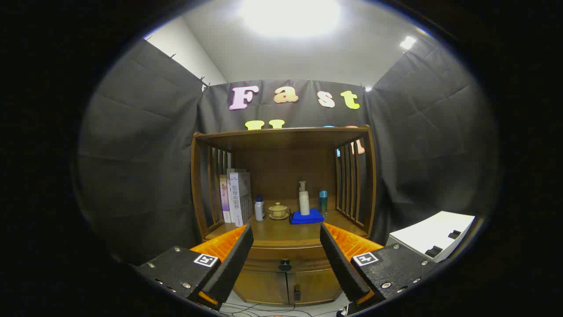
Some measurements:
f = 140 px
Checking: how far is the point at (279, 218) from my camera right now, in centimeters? 58.7 cm
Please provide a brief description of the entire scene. A wooden cabinet stands against dark hanging fabric, with colourful letters fixed above it. Its open compartment contains upright books or binders, several bottles, a small pot-like vessel and a flat blue item. The two fingers of a gripper extend into view from below, and a bright light shines on the ceiling.
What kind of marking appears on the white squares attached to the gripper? Black-and-white square marker patterns
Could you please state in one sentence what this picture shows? The picture shows a two-fingered gripper facing a wooden cabinet that holds books, bottles and a small pot, with dark fabric hanging around it.
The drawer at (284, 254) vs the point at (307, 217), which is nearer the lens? The drawer
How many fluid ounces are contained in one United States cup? One United States cup contains eight fluid ounces.
